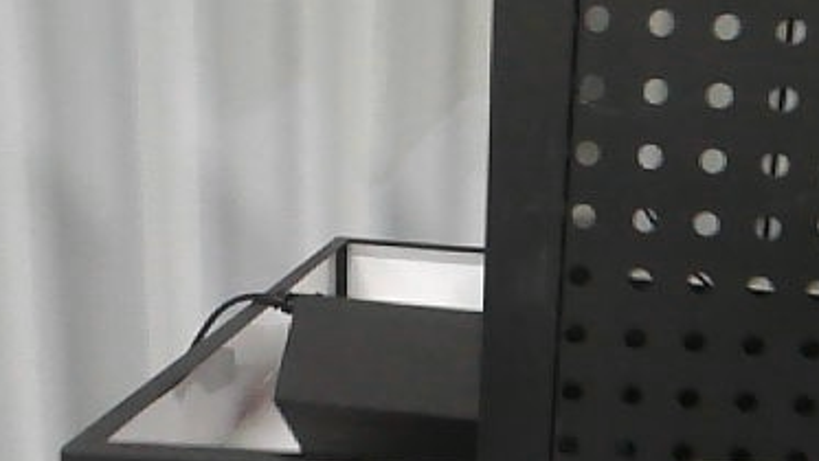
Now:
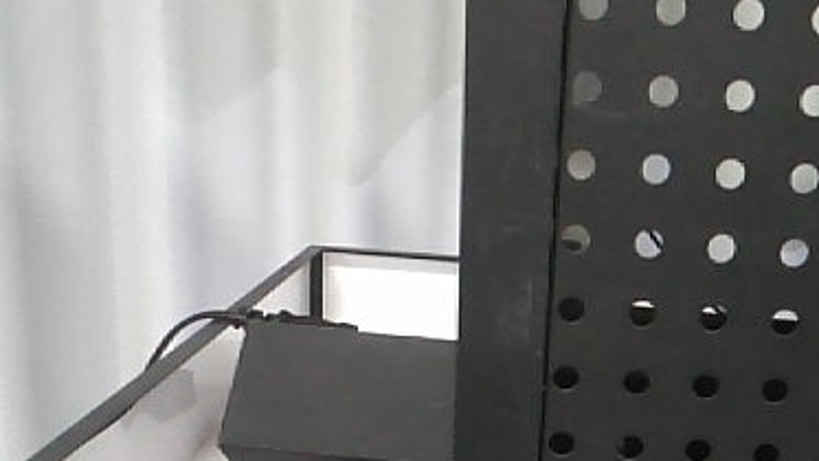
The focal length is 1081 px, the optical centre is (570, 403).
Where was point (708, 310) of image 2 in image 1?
[695, 277]
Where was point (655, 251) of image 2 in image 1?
[650, 226]
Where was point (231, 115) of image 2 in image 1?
[259, 120]
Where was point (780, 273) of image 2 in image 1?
[756, 245]
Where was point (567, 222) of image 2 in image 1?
[576, 202]
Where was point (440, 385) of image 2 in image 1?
[467, 348]
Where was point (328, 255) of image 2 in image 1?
[352, 246]
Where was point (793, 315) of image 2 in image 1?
[767, 281]
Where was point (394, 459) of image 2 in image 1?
[425, 414]
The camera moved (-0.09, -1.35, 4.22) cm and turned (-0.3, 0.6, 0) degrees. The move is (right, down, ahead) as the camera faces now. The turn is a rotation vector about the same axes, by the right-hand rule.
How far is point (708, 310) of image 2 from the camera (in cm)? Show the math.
In image 1: (695, 277)
Lens distortion: small
Corrected for the turn = (695, 277) rotated by (0.3, -0.6, 0) degrees = (684, 271)
Shift in y = 271 - 310 = -39 px
Pixels from centre = 271 - 403 = -132 px
Depth = (focal length * move down - pixels from centre * move ahead) / shift = (1081 * (-1.35) - (-132) * 4.22) / (-39) = (-1459.35 - (-557.04)) / (-39) = -902.31 / (-39) = 23.1 cm
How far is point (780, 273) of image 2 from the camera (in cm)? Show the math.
In image 1: (756, 245)
Lens distortion: small
Corrected for the turn = (756, 245) rotated by (0.3, -0.6, 0) degrees = (745, 239)
Shift in x = 745 - 780 = -35 px
Pixels from centre = 745 - 570 = 175 px
Depth = (focal length * move right - pixels from centre * move ahead) / shift = (1081 * (-0.09) - 175 * 4.22) / (-35) = (-97.29 - 738.5) / (-35) = -835.79 / (-35) = 23.9 cm
